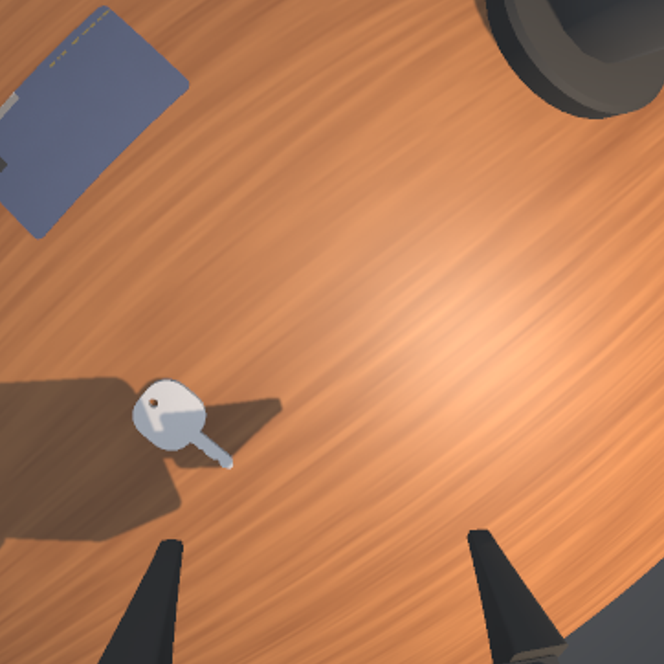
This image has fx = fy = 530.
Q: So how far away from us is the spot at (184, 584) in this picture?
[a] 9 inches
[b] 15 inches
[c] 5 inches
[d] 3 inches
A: a
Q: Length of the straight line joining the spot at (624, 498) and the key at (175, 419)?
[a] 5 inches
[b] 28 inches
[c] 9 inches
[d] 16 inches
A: c
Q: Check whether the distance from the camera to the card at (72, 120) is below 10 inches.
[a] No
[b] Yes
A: b
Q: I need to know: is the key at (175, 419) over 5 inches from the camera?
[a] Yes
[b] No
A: a
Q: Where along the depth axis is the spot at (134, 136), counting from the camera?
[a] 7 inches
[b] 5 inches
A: a
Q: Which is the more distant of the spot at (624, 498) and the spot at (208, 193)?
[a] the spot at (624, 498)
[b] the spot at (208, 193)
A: a
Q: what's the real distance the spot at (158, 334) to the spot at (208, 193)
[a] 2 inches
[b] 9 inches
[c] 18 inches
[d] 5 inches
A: a
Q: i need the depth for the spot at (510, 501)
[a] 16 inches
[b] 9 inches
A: b
